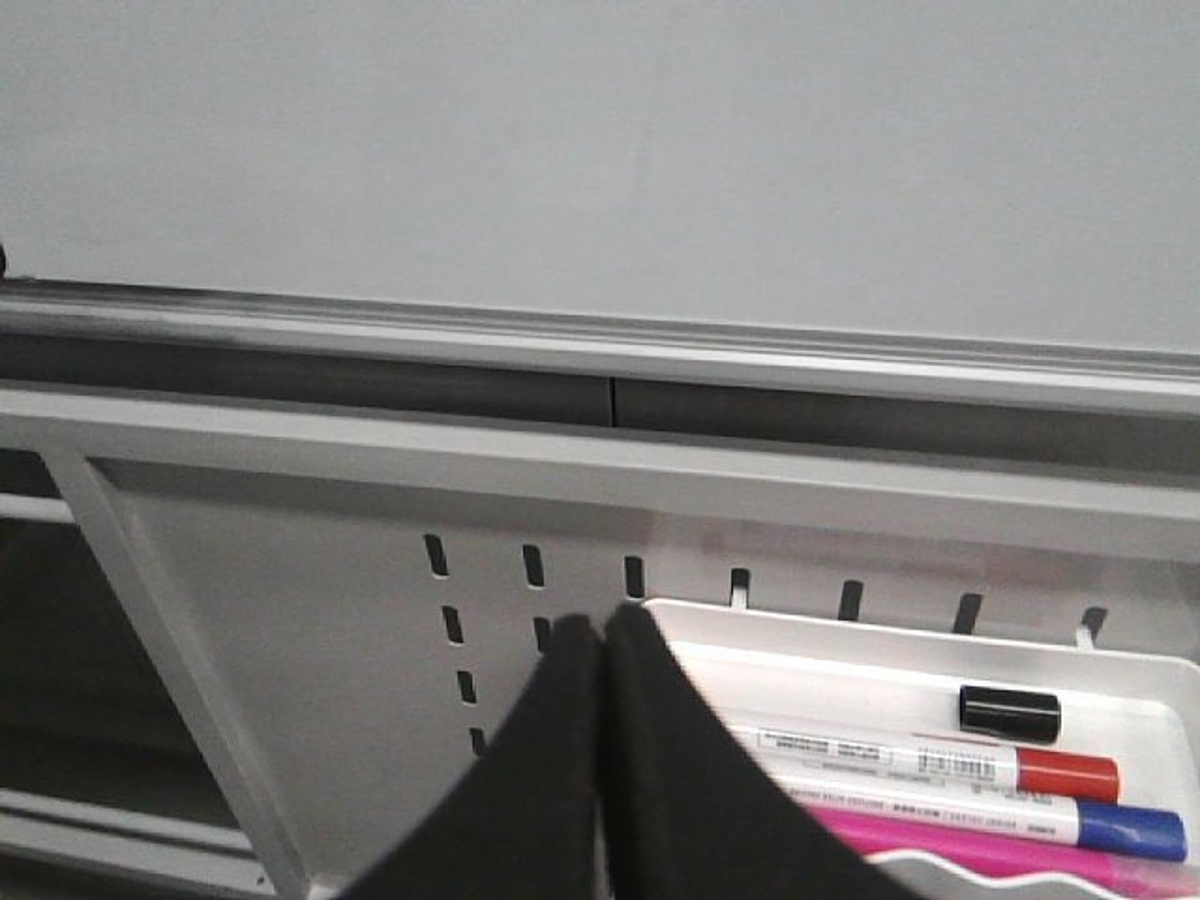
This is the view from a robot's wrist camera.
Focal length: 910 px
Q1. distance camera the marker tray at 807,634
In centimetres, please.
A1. Roughly 35 centimetres.

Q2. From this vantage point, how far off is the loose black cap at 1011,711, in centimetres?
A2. 32 centimetres.

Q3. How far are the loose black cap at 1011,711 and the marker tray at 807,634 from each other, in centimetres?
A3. They're about 7 centimetres apart.

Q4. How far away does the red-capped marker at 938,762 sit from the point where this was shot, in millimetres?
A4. About 314 millimetres from the camera.

